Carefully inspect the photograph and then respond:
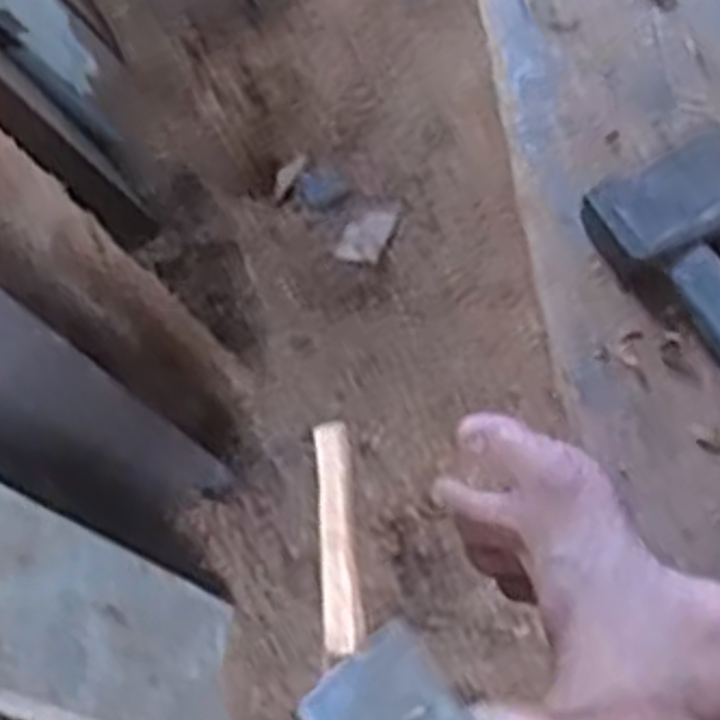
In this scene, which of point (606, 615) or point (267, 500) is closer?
point (606, 615)

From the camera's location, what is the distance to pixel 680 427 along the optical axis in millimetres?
692

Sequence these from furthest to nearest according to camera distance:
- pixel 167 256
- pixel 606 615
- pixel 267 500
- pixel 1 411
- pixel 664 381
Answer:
pixel 167 256, pixel 267 500, pixel 1 411, pixel 664 381, pixel 606 615

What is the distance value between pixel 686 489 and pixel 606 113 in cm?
24.6

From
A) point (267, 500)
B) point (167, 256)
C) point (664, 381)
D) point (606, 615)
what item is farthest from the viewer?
point (167, 256)

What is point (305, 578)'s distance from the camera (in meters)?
1.119

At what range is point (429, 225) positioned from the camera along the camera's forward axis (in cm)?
130.0

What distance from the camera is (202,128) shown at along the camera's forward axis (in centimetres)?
130.4

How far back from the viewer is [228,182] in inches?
50.91

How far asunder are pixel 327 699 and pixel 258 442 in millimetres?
895

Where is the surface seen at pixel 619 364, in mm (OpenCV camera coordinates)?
(151, 2, 710)

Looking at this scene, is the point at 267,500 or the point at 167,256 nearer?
the point at 267,500

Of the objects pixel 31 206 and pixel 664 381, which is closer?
pixel 664 381

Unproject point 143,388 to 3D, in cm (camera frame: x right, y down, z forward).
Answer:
(-18.6, 2.3, 110.0)

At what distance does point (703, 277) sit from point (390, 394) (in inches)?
21.79

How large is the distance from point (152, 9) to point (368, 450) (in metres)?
0.516

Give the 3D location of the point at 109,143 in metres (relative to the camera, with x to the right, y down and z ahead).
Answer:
(-0.249, -0.217, 1.245)

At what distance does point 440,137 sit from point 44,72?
0.412m

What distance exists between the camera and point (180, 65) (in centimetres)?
130.6

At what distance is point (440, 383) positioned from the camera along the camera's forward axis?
120.4 centimetres

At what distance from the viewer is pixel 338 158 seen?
1.373m

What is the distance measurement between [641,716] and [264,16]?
1.263 metres

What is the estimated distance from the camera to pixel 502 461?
2.171ft
